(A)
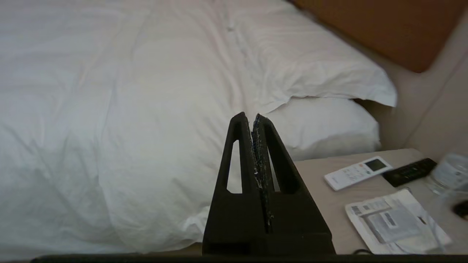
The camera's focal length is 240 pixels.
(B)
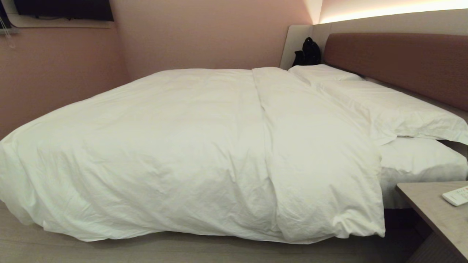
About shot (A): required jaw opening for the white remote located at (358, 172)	49 millimeters
